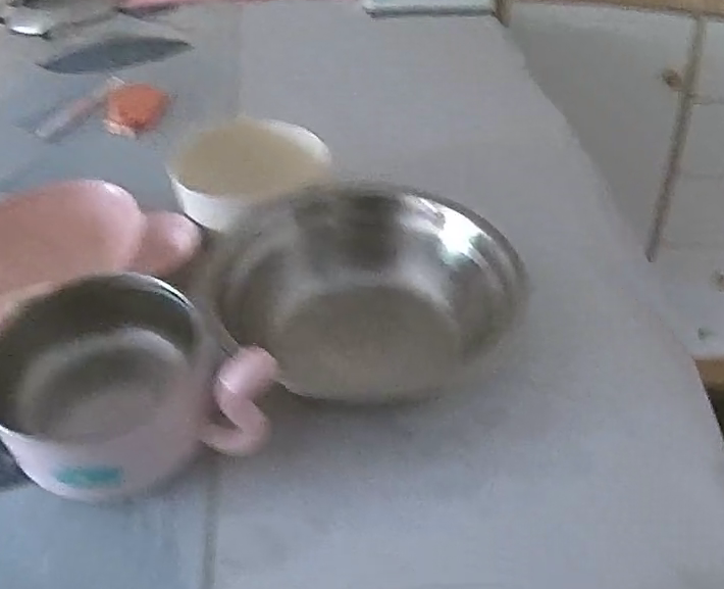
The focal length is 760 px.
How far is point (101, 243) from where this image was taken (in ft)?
1.802

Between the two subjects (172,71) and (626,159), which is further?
(626,159)

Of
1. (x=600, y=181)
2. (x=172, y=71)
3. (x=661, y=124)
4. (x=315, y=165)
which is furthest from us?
(x=661, y=124)

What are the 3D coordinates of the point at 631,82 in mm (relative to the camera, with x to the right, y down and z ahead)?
(391, -314, 1017)

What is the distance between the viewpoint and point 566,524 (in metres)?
0.375

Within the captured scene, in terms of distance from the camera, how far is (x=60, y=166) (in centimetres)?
66.2

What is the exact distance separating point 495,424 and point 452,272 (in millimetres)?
111

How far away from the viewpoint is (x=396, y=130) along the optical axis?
683 mm

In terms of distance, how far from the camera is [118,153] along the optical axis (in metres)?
0.672

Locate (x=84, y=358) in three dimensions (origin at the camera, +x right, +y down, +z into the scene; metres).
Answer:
(-0.160, 0.035, 0.419)

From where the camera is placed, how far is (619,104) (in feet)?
3.422

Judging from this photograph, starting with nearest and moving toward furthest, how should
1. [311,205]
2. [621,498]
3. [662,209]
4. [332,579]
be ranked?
[332,579], [621,498], [311,205], [662,209]

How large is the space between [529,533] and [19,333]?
0.299 meters

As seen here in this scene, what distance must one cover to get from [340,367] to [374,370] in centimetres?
2.1

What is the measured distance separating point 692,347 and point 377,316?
109.8 cm

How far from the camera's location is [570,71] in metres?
1.004

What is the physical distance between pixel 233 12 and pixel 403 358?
668mm

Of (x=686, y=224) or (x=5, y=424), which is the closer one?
(x=5, y=424)

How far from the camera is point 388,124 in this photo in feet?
2.282

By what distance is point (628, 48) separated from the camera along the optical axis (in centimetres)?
98.2

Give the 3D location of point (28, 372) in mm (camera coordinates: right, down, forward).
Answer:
(-188, 40, 399)

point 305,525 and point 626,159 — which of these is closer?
point 305,525

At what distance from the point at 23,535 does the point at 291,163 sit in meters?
0.330
